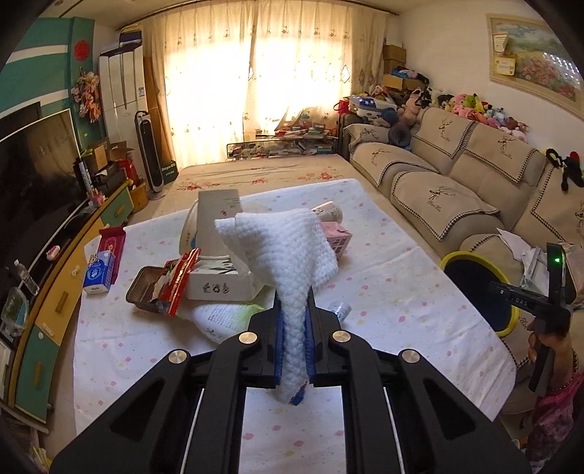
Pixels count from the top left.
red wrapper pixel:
x=179, y=281
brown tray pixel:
x=141, y=288
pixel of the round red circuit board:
can't see any round red circuit board
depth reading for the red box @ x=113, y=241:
34.6 cm
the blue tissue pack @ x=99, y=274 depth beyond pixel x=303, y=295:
16.3 cm
